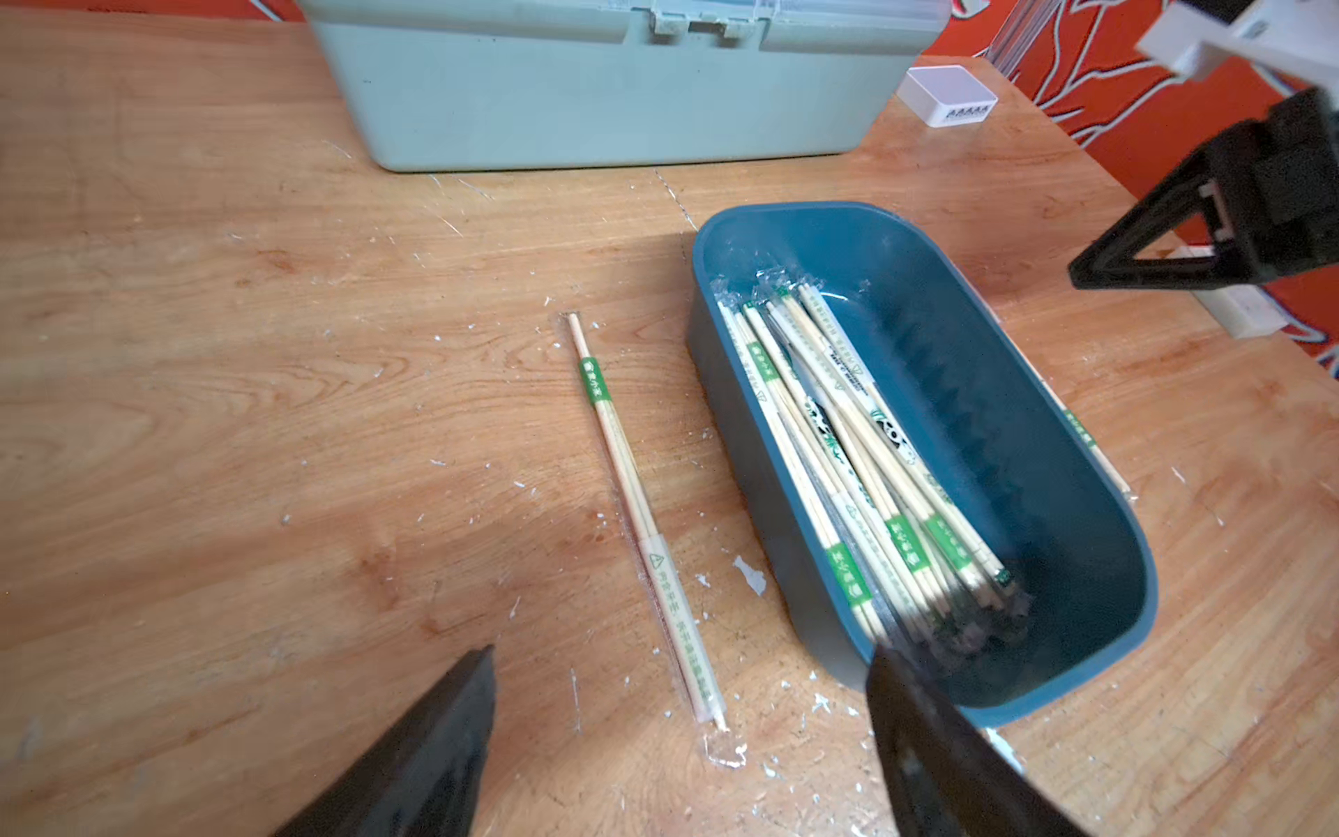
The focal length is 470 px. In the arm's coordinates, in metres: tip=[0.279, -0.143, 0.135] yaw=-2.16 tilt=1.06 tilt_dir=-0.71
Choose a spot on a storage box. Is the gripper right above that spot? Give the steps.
Storage box: pixel (471, 82)
Going straight down, the gripper lands at: (617, 702)
Offset right in the image ≈ -0.109 m
Offset up in the image ≈ 0.281 m
Image right, in the arm's axes = (cos(yaw), sin(yaw)) = (cos(-2.16), sin(-2.16)) = (-0.556, -0.831)
Image up, in the arm's axes = (-sin(yaw), cos(yaw)) = (0.831, -0.556)
Move = offset right × image right + offset up × image up = -0.109 × (-0.556, -0.831) + 0.281 × (0.831, -0.556) = (0.294, -0.066) m
Target = tip + move = (0.279, -0.143) + (0.294, -0.066) = (0.573, -0.209) m
Distance to move = √(0.294² + (-0.066)²) = 0.301 m
Lined up (within 0.02 m)? 0.301 ≥ 0.02, so no
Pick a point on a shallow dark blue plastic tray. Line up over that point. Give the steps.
Shallow dark blue plastic tray: pixel (1006, 455)
Going straight down, the gripper lands at: (617, 702)
Offset right in the image ≈ 0.206 m
Offset up in the image ≈ 0.113 m
Image right, in the arm's axes = (cos(yaw), sin(yaw)) = (cos(-2.16), sin(-2.16)) = (-0.556, -0.831)
Image up, in the arm's axes = (-sin(yaw), cos(yaw)) = (0.831, -0.556)
Move = offset right × image right + offset up × image up = 0.206 × (-0.556, -0.831) + 0.113 × (0.831, -0.556) = (-0.021, -0.234) m
Target = tip + move = (0.279, -0.143) + (-0.021, -0.234) = (0.258, -0.377) m
Distance to move = √((-0.021)² + (-0.234)²) = 0.235 m
Lined up to begin with (within 0.02 m)? 0.235 ≥ 0.02, so no
